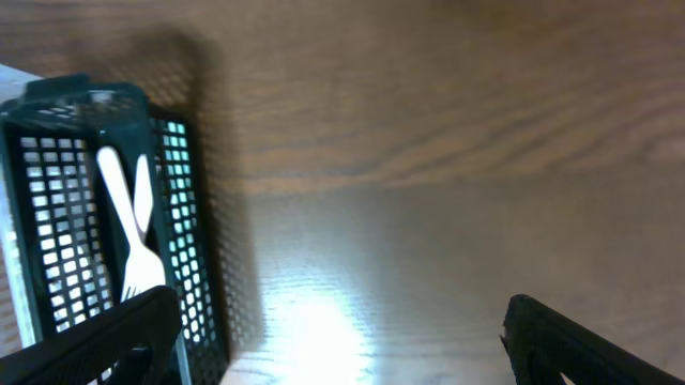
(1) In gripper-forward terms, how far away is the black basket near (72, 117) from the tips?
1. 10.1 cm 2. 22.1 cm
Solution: 2. 22.1 cm
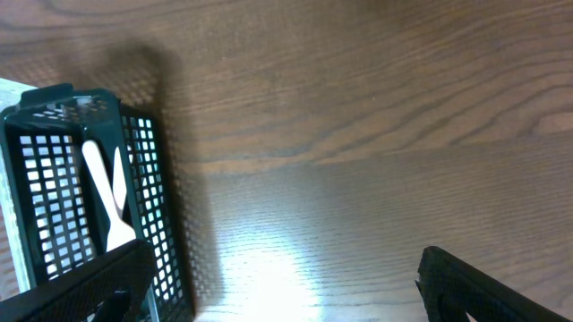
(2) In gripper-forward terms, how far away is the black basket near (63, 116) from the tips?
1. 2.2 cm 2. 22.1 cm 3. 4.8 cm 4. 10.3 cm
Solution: 2. 22.1 cm
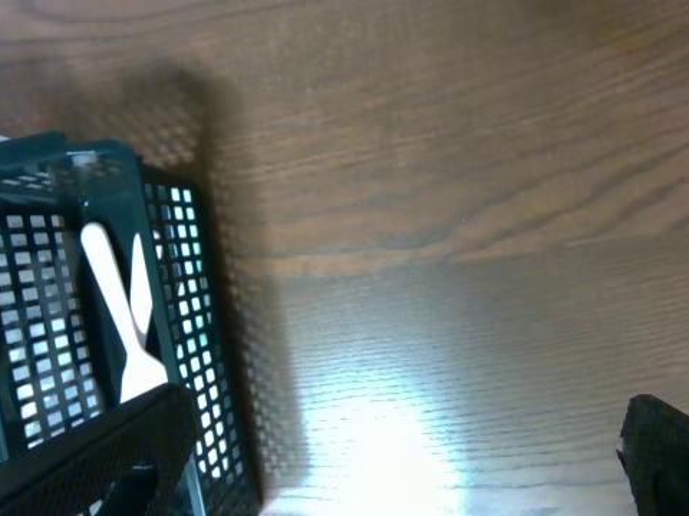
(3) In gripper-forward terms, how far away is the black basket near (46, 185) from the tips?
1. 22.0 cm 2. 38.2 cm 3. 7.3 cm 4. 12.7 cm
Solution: 1. 22.0 cm
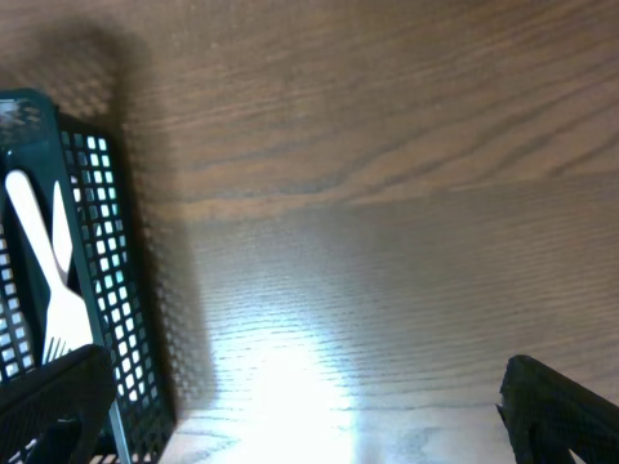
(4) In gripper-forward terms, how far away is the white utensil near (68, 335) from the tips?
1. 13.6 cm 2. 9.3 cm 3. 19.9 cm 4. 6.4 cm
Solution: 3. 19.9 cm
